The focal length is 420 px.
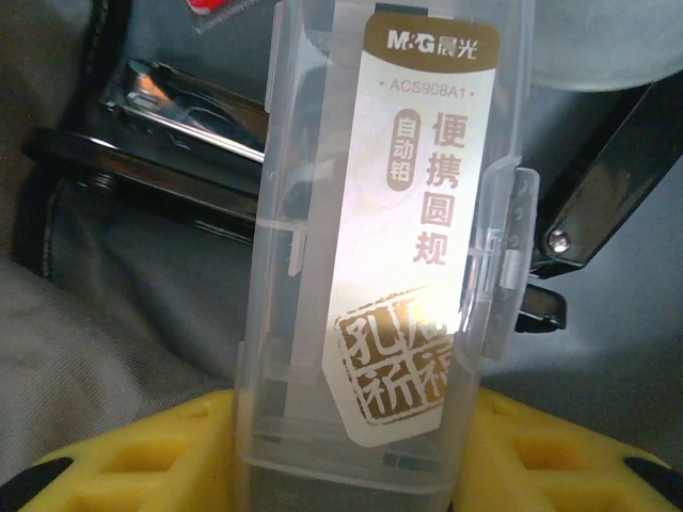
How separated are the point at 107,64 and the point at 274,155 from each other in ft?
0.34

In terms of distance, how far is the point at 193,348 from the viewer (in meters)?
0.14

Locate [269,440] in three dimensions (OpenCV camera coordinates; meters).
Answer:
(-0.012, 0.032, 0.074)

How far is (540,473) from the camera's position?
6.1cm

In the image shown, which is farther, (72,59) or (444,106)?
(72,59)

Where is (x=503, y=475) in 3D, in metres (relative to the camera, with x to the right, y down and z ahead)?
(0.024, 0.032, 0.061)

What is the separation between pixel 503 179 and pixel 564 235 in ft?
0.18

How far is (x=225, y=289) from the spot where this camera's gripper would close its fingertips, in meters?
0.07

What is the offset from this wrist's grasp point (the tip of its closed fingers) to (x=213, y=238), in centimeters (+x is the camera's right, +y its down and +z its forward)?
(-4.3, -4.1, 4.6)

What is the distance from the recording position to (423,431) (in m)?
0.07

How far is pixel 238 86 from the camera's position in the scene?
0.468 feet

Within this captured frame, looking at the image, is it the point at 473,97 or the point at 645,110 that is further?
the point at 645,110

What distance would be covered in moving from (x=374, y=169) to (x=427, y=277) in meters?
0.02

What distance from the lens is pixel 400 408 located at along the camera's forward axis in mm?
72

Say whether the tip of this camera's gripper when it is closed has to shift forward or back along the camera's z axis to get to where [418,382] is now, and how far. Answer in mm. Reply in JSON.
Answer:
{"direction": "back", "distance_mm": 22}

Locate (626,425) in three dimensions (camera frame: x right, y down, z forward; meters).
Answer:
(0.095, 0.055, 0.138)

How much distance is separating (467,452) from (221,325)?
3.63 inches

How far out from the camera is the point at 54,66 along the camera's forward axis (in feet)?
0.46

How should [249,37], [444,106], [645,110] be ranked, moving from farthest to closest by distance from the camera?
[249,37], [645,110], [444,106]

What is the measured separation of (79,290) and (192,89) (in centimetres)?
7.5

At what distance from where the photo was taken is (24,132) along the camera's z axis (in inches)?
5.24

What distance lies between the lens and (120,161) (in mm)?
118

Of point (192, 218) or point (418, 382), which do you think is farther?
point (192, 218)

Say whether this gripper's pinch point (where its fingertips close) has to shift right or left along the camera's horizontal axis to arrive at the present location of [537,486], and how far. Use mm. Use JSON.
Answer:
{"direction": "right", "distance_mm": 26}

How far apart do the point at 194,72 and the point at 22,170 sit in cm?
6.3

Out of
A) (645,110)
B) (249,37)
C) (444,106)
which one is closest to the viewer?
(444,106)

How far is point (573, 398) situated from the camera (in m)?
0.14
